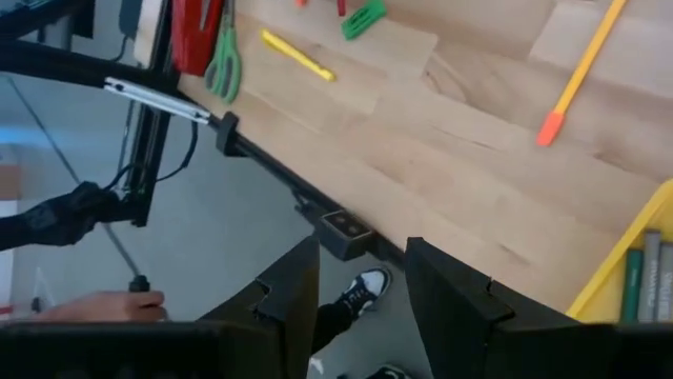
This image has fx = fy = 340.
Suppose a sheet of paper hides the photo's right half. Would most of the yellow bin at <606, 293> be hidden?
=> Yes.
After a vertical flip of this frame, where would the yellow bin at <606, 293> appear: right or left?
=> Right.
